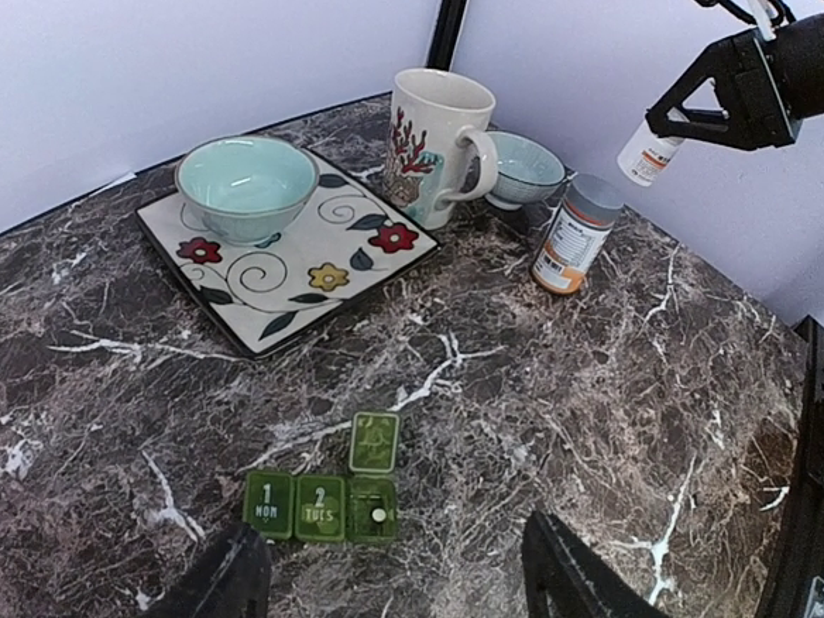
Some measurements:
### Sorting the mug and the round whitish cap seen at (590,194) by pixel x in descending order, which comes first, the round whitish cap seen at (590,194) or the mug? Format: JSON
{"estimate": "the round whitish cap"}

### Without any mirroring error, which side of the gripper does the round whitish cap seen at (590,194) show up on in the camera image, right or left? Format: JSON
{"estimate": "right"}

